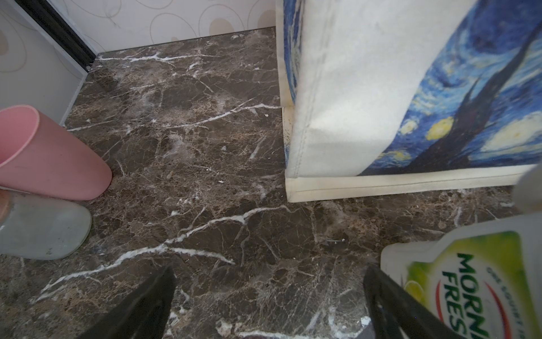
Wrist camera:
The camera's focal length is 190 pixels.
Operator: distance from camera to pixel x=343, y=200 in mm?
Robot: 231
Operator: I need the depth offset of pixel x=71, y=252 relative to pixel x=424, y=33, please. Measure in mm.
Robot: 155
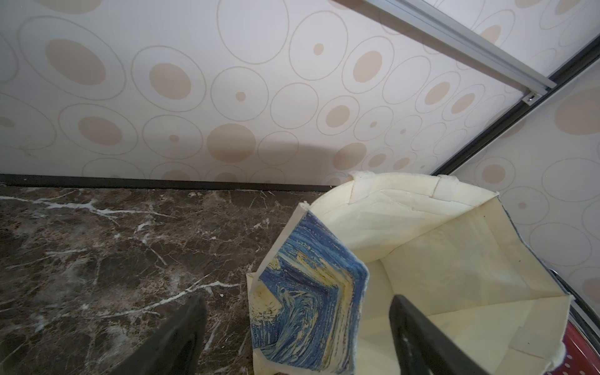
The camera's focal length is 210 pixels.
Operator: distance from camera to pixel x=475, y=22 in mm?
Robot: 389
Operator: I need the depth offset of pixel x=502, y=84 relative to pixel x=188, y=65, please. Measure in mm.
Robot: 209
